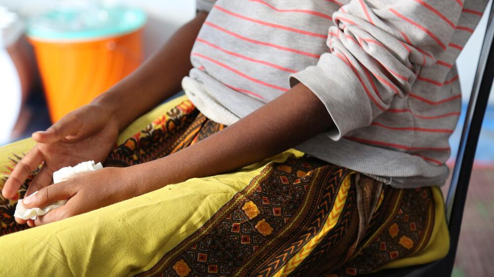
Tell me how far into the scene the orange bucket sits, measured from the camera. 2039 mm.
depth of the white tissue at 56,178 908 mm.
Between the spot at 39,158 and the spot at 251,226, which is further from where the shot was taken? The spot at 39,158.
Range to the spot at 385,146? 962 mm.
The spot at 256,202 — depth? 850 mm.
